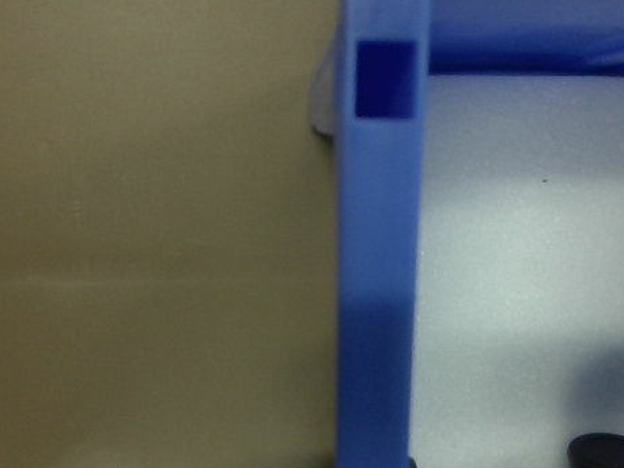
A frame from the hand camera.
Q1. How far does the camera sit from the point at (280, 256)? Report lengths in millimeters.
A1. 229 millimeters

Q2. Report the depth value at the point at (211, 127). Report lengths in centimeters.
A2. 22.0 centimeters

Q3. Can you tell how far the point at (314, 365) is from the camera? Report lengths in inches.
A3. 9.3 inches

